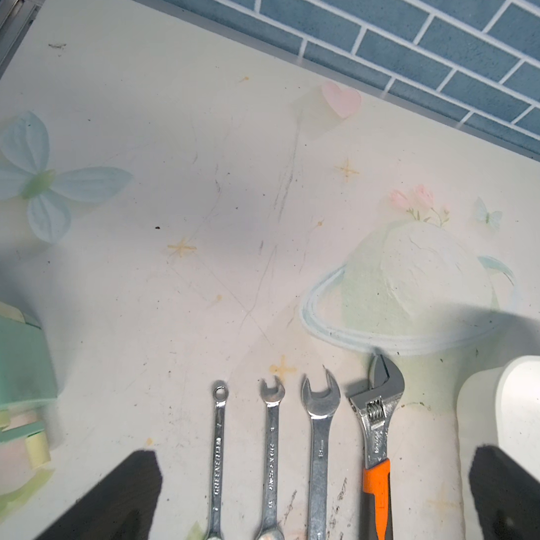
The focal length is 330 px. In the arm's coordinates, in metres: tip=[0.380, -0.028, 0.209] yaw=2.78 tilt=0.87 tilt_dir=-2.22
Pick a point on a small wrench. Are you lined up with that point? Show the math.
Small wrench: pixel (220, 392)
Spot straight below the gripper: (236, 413)
Offset right in the picture ≈ -0.015 m
Offset up in the picture ≈ 0.016 m
Picture right, in the arm's axes = (cos(yaw), sin(yaw)) = (cos(2.78), sin(2.78)) = (-0.935, 0.354)
Picture up, in the arm's axes = (-sin(yaw), cos(yaw)) = (-0.354, -0.935)
Move = offset right × picture right + offset up × picture up = -0.015 × (-0.935, 0.354) + 0.016 × (-0.354, -0.935) = (0.008, -0.020) m
New position = tip + move = (0.380, -0.028) + (0.008, -0.020) = (0.388, -0.048) m
Distance to move = √(0.008² + (-0.020)²) = 0.022 m
Lined up (within 0.02 m)? 0.022 ≥ 0.02, so no
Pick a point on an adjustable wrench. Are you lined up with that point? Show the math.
Adjustable wrench: pixel (375, 402)
Spot straight below the gripper: (236, 413)
Offset right in the picture ≈ 0.121 m
Offset up in the picture ≈ 0.008 m
Picture right, in the arm's axes = (cos(yaw), sin(yaw)) = (cos(2.78), sin(2.78)) = (-0.935, 0.354)
Picture up, in the arm's axes = (-sin(yaw), cos(yaw)) = (-0.354, -0.935)
Move = offset right × picture right + offset up × picture up = 0.121 × (-0.935, 0.354) + 0.008 × (-0.354, -0.935) = (-0.116, 0.035) m
New position = tip + move = (0.380, -0.028) + (-0.116, 0.035) = (0.264, 0.007) m
Distance to move = √((-0.116)² + 0.035²) = 0.121 m
Lined up (within 0.02 m)? 0.121 ≥ 0.02, so no
